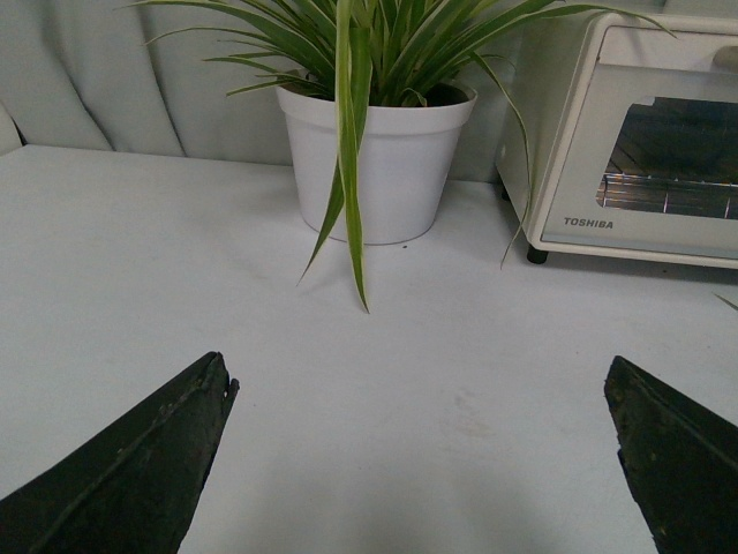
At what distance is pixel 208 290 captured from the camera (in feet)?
1.194

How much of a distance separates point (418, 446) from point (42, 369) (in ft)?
0.770

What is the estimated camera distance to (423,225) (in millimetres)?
452

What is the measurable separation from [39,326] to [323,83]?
0.937 feet

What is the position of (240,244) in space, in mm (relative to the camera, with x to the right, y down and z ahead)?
(-118, -37, 426)

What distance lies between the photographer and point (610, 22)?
0.290m

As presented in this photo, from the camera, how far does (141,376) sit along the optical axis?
28.4cm

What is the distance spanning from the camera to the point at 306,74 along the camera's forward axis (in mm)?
412

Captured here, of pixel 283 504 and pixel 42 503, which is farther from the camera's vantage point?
pixel 283 504

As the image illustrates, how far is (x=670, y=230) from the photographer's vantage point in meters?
0.366

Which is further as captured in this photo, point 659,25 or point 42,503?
point 659,25

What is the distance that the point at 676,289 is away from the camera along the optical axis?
1.320ft

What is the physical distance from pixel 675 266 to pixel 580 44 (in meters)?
0.245

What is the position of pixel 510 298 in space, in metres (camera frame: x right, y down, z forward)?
(0.116, 0.012, 0.377)

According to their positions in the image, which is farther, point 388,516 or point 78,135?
point 78,135

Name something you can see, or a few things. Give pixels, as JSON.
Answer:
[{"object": "oven", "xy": [646, 150]}]

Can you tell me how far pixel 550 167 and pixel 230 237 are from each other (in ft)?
0.947

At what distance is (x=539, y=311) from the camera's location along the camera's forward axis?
36.3cm
